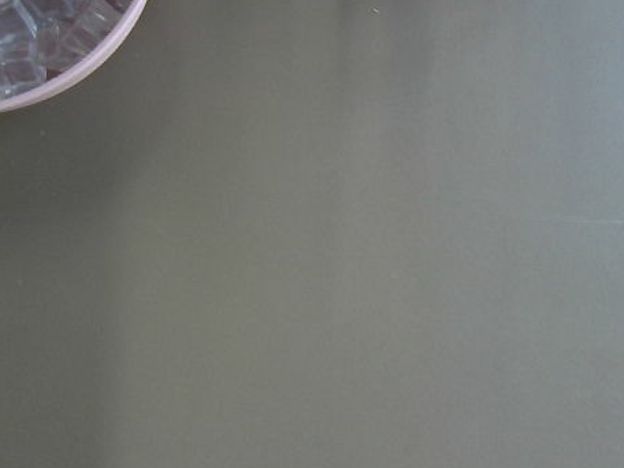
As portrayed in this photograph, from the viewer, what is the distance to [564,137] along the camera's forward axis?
409 millimetres

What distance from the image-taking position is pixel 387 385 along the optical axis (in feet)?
1.309

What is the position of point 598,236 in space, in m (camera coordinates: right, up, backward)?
(0.186, -0.001, -0.414)

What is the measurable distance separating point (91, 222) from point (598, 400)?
1.113 ft

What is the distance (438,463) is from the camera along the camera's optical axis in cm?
40.5

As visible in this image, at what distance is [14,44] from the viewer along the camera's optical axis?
31.5cm

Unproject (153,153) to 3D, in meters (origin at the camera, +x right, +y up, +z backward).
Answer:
(-0.094, 0.048, -0.374)

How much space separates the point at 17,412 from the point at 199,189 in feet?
0.545

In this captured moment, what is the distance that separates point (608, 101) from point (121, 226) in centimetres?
31.9

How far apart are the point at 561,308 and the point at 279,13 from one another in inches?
10.20

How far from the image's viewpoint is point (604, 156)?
16.26 inches

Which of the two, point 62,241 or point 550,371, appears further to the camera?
point 550,371

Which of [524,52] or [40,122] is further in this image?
[524,52]

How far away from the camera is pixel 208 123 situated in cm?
37.8

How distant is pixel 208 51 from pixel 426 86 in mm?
137

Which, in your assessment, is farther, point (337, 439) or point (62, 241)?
point (337, 439)

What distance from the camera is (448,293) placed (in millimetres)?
402

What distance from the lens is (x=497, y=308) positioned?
1.335 ft

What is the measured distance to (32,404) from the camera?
1.215ft

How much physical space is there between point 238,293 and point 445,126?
16.6cm

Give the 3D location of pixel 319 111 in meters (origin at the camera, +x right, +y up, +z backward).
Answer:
(0.005, 0.076, -0.387)
